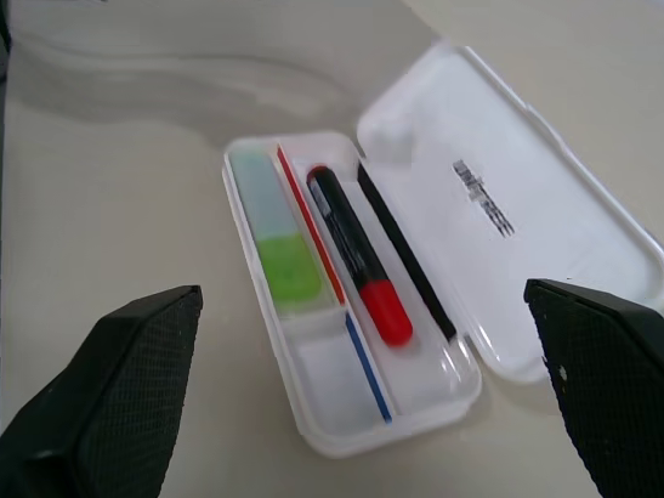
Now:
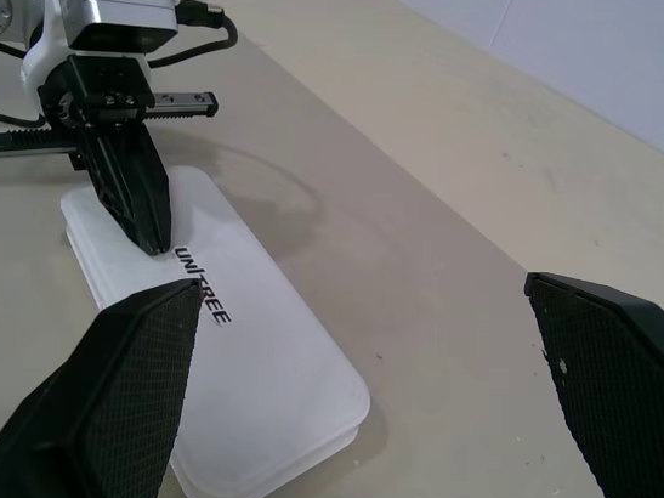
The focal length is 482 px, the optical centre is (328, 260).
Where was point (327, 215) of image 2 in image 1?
hidden
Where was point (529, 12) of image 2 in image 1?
out of view
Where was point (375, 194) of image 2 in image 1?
hidden
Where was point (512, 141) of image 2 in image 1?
out of view
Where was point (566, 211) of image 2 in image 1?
out of view
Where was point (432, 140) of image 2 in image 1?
[593, 105]
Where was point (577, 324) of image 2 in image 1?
on the gripper
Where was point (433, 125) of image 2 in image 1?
[596, 88]
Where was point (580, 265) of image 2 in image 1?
out of view
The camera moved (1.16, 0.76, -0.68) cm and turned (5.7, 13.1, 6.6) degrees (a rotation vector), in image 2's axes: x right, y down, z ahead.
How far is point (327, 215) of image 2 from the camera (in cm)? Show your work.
In image 1: hidden, so can't triangulate
Depth ≈ 33.6 cm
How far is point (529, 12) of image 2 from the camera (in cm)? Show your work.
In image 1: out of view, so can't triangulate
Depth ≈ 68.8 cm
